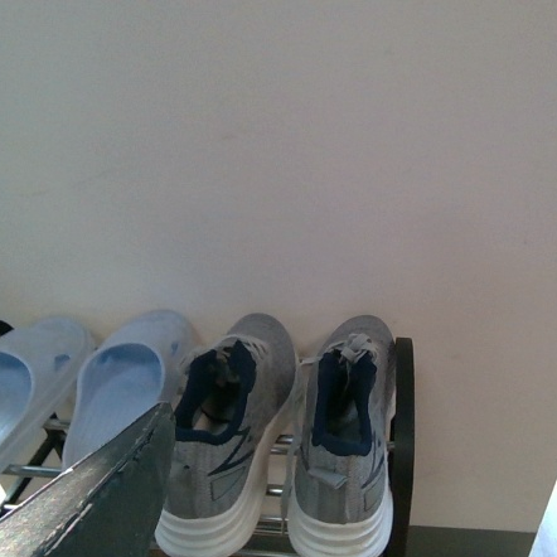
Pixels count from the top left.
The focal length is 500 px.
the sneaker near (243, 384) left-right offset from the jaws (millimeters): left: 94
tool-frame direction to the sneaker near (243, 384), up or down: down
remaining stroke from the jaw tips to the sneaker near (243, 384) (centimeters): 26.3
